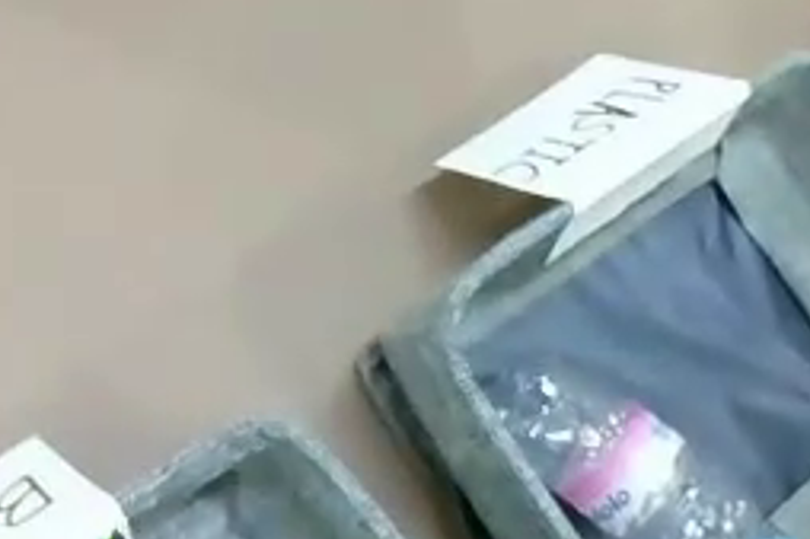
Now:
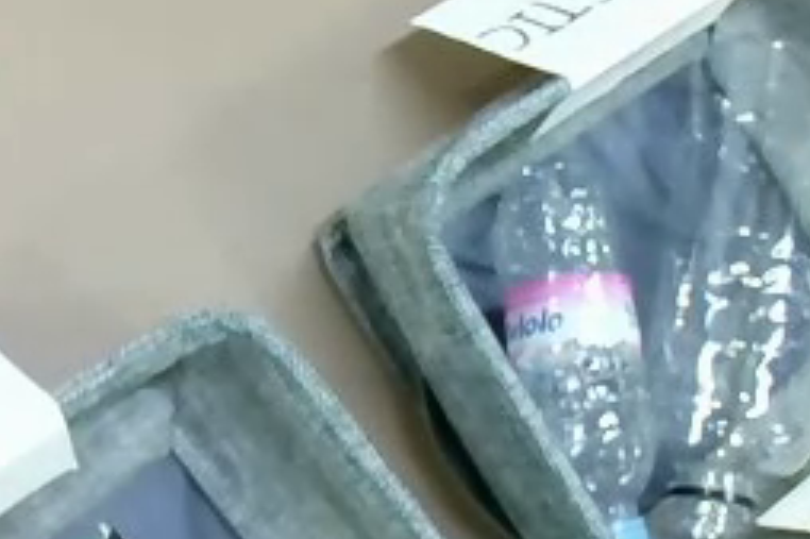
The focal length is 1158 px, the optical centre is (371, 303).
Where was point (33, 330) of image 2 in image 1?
[99, 450]
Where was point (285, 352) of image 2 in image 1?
[321, 455]
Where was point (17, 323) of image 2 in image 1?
[85, 445]
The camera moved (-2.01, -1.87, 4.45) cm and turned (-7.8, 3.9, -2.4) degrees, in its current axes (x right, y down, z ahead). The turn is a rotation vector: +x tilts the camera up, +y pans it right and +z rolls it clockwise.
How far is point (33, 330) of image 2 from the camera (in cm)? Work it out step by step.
Match in image 1: (99, 450)
Lens distortion: too large to triangulate
Estimated depth ≈ 43.8 cm
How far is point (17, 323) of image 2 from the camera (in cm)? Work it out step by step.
Match in image 1: (85, 445)
Lens distortion: too large to triangulate
Estimated depth ≈ 43.6 cm
